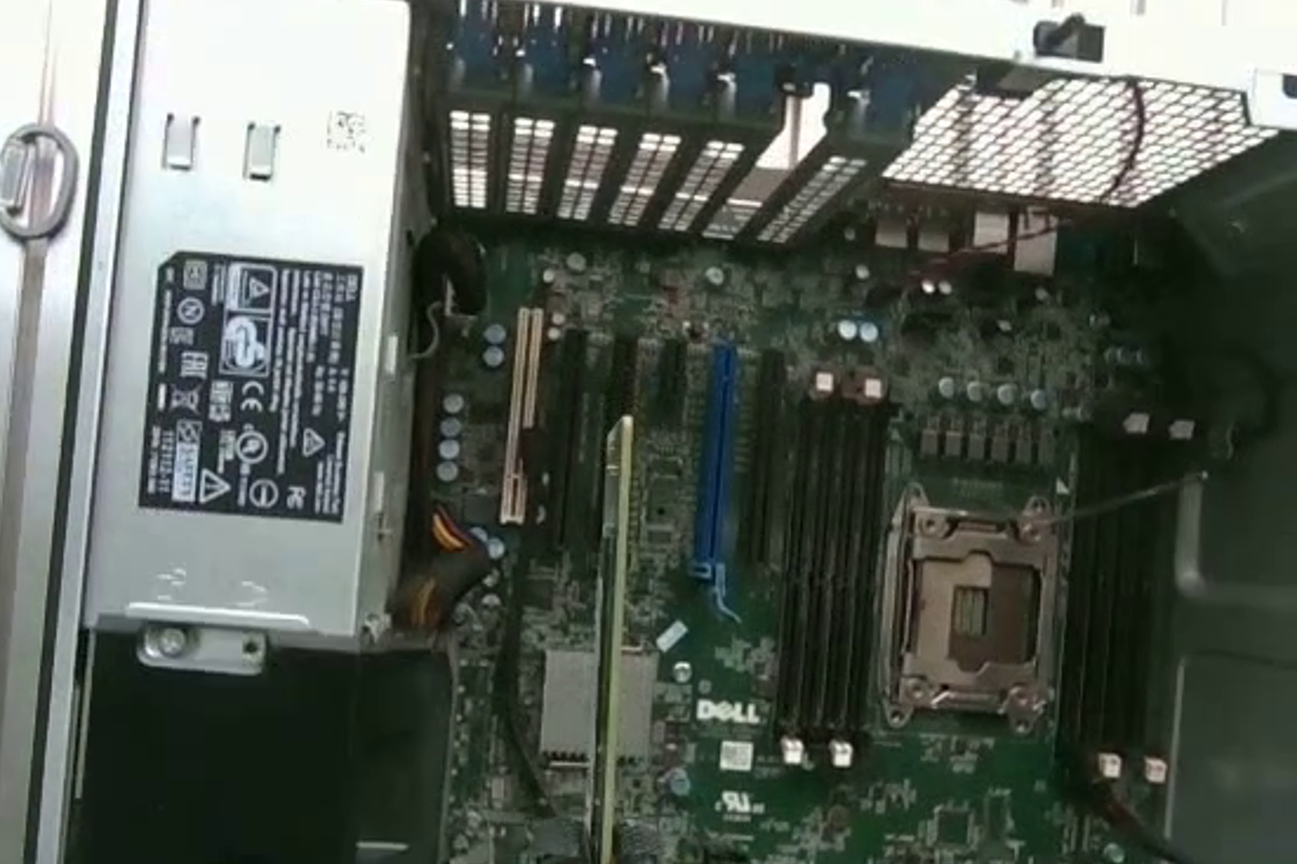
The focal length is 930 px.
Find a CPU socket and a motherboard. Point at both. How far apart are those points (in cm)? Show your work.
CPU socket: at (970, 592), depth ≈ 39.2 cm
Motherboard: at (876, 650), depth ≈ 38.9 cm
Offset across the image ≈ 4.8 cm
Depth offset = 39.2 − 38.9 = 0.3 cm
Total distance = √(offset across the image² + depth offset²) = √(4.8² + 0.3²) = 4.8 cm
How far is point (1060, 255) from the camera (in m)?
0.40
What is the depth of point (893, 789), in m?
0.39
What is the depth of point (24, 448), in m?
0.38
